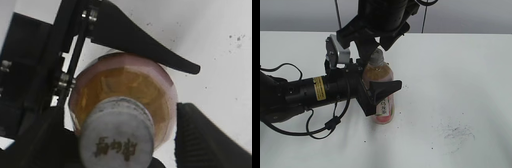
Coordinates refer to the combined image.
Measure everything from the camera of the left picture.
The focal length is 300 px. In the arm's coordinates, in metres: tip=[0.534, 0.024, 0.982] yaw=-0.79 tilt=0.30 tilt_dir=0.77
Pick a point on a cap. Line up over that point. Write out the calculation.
Cap: at (115, 147)
Where the gripper would land: (122, 127)
Error right in the picture ~ -0.003 m
Error up in the picture ~ -0.007 m
Picture right, in the arm's axes = (cos(yaw), sin(yaw)) = (cos(-0.79), sin(-0.79)) = (0.704, -0.710)
Picture up, in the arm's axes = (-sin(yaw), cos(yaw)) = (0.710, 0.704)
Move = error right * picture right + error up * picture up = -0.003 * (0.704, -0.710) + (-0.007) * (0.710, 0.704) = (-0.007, -0.003) m
Goal = tip + move = (0.534, 0.024) + (-0.007, -0.003) = (0.527, 0.021) m
Length of the move = sqrt((-0.007)**2 + (-0.003)**2) = 0.008 m
Lined up before the move (within 0.02 m)? 0.008 < 0.02, so yes
